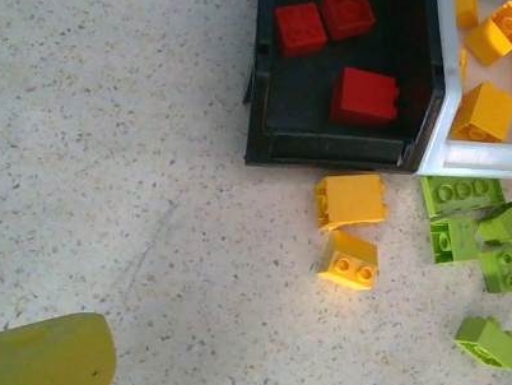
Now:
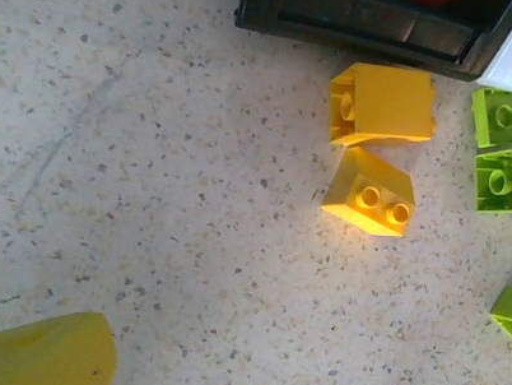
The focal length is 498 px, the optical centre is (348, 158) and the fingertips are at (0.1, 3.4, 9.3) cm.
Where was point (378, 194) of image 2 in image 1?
[349, 262]
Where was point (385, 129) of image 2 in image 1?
[349, 218]
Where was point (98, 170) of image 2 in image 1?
[169, 267]
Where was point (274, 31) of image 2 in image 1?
[270, 164]
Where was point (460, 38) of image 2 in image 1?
[396, 148]
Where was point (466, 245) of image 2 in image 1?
[430, 290]
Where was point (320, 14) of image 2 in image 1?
[298, 150]
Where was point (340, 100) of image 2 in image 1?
[322, 199]
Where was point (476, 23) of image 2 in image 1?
[405, 137]
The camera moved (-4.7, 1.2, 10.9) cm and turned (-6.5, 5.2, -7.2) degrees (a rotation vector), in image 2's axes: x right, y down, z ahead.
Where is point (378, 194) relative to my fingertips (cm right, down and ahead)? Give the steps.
Match in image 1: (349, 262)
Lens distortion: small
Without the rotation = (349, 262) rotated by (6.5, -5.2, 7.2) degrees = (295, 201)
Shift in x = 295 − 378 = -83 px
Pixels from centre = 295 − 348 = -53 px
Depth = (focal length × move right − pixels from centre × move ahead) ÷ shift = (498 × (-4.7) − (-53) × 10.9) ÷ (-83) = (-2340.6 − (-577.7)) ÷ (-83) = -1762.9 ÷ (-83) = 21.2 cm
Right of the camera = (x − centre x) × depth ÷ focal length = (378 − 348) × 21.2 ÷ 498 = 1.3 cm
Down from the camera = (y − centre y) × depth ÷ focal length = (194 − 158) × 21.2 ÷ 498 = 1.5 cm
From the fingertips = (right, down, depth) − fingertips = (1.3, 1.5, 21.2) − (0.1, 3.4, 9.3) = (1.2, -1.9, 11.9) cm
Is that point where the fingertips would close? no
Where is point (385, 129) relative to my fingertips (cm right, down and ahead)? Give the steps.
Match in image 1: (349, 218)
Lens distortion: small
Without the rotation = (349, 218) rotated by (6.5, -5.2, 7.2) degrees = (300, 158)
Shift in x = 300 − 385 = -85 px
Pixels from centre = 300 − 348 = -48 px
Depth = (focal length × move right − pixels from centre × move ahead) ÷ shift = (498 × (-4.7) − (-48) × 10.9) ÷ (-85) = (-2340.6 − (-523.2)) ÷ (-85) = -1817.4 ÷ (-85) = 21.4 cm
Right of the camera = (x − centre x) × depth ÷ focal length = (385 − 348) × 21.4 ÷ 498 = 1.6 cm
Down from the camera = (y − centre y) × depth ÷ focal length = (129 − 158) × 21.4 ÷ 498 = -1.2 cm
From the fingertips = (right, down, depth) − fingertips = (1.6, -1.2, 21.4) − (0.1, 3.4, 9.3) = (1.5, -4.6, 12.1) cm
Is that point where the fingertips would close? no
